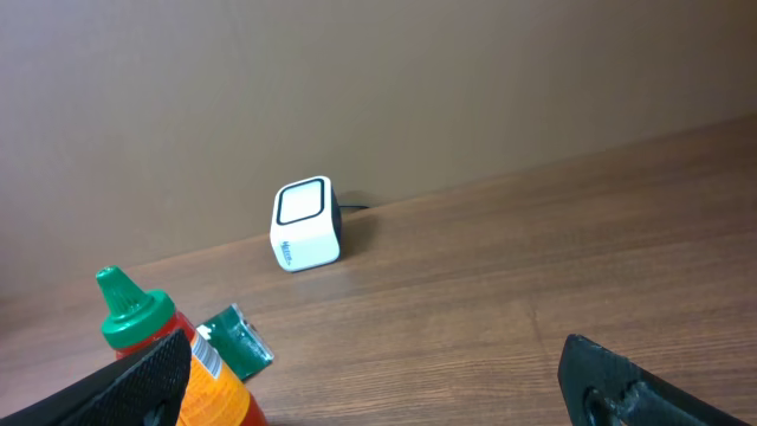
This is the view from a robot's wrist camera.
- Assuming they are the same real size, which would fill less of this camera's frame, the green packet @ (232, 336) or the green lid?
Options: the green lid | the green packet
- the green packet
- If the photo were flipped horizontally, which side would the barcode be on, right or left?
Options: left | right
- right
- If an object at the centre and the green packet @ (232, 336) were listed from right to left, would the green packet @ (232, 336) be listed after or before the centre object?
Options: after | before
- after
